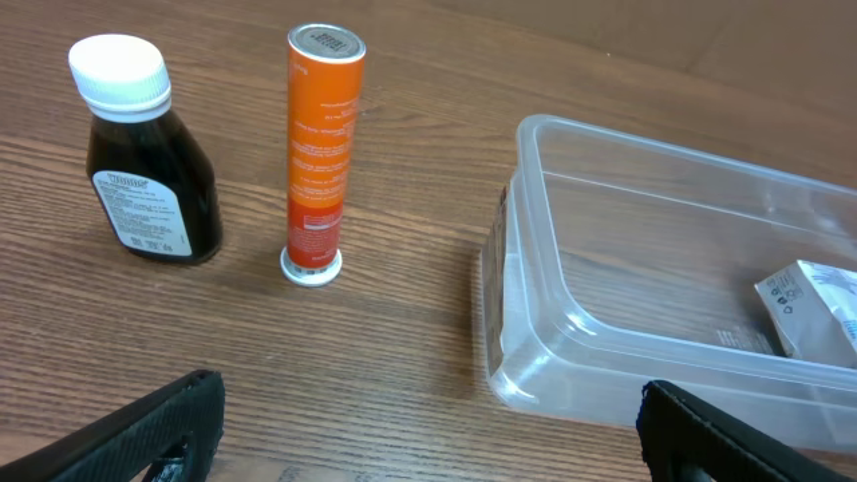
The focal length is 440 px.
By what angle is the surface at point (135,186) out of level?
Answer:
90°.
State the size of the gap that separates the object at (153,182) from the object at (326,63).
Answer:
3.2 centimeters.
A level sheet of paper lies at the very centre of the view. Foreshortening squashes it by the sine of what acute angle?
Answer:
48°.
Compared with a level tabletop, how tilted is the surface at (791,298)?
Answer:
89°.
